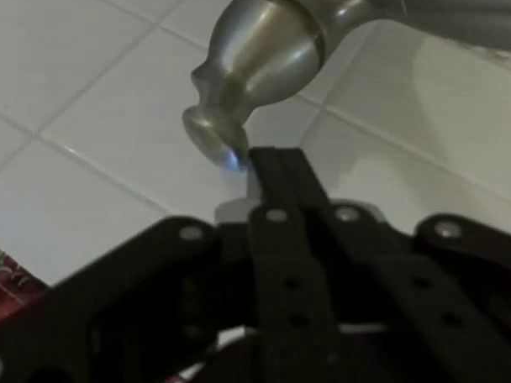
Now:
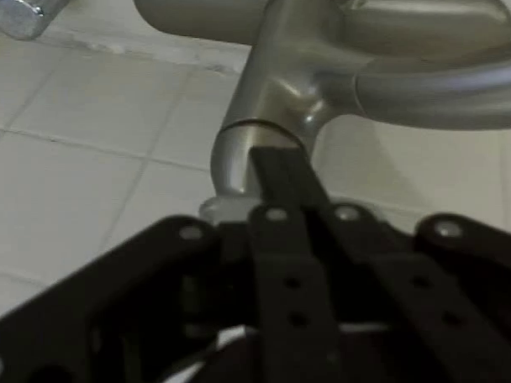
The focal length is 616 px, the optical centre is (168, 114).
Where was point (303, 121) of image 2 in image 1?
[334, 13]
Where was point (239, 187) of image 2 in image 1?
[229, 65]
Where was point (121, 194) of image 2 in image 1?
[114, 51]
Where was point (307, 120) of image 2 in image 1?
[338, 13]
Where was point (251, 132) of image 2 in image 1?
[270, 7]
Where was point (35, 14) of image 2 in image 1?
out of view
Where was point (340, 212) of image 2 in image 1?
on the gripper
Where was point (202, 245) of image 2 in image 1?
on the gripper
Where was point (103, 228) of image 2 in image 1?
[84, 78]
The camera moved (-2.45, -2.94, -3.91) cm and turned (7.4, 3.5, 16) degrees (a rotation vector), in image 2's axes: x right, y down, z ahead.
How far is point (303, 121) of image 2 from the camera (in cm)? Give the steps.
Match in image 1: (334, 13)
Lens distortion: small
With the camera's turn undone = (334, 13) rotated by (-7.4, -3.5, -16) degrees = (270, 58)
Disparity in y = 58 - 121 = -63 px
Pixels from centre = 58 - 114 = -56 px
Depth = (focal length × move down - pixels from centre × move ahead) / disparity = (616 × (-2.94) - (-56) × (-3.91)) / (-63) = (-1811.04 - 218.96) / (-63) = -2030 / (-63) = 32.2 cm
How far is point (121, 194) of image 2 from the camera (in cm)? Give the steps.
Match in image 1: (114, 51)
Lens distortion: small
With the camera's turn undone = (114, 51) rotated by (-7.4, -3.5, -16) degrees = (72, 152)
Disparity in x = 72 - 121 = -49 px
Pixels from centre = 72 - 168 = -96 px
Depth = (focal length × move right - pixels from centre × move ahead) / disparity = (616 × (-2.45) - (-96) × (-3.91)) / (-49) = (-1509.2 - 375.36) / (-49) = -1884.56 / (-49) = 38.5 cm
